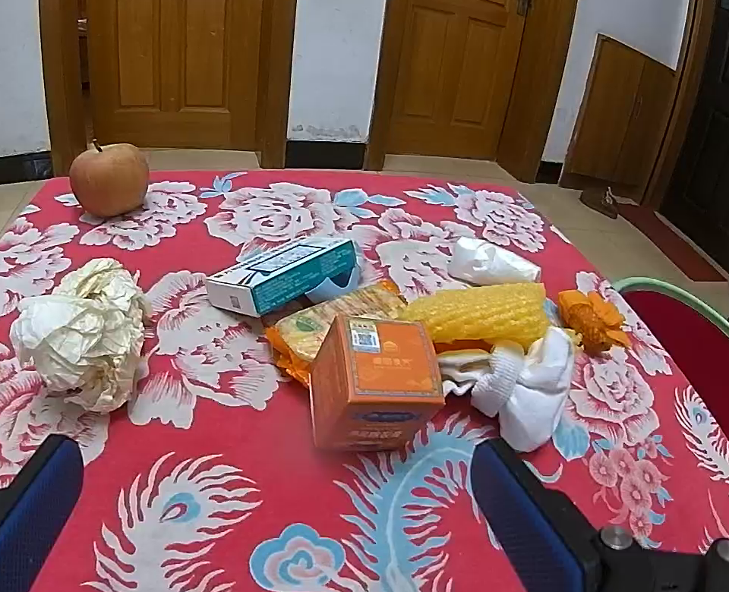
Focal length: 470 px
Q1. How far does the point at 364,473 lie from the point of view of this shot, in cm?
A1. 20.9 centimetres, roughly.

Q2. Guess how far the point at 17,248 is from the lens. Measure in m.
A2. Estimated at 0.299 metres.

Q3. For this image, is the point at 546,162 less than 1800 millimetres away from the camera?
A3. No.

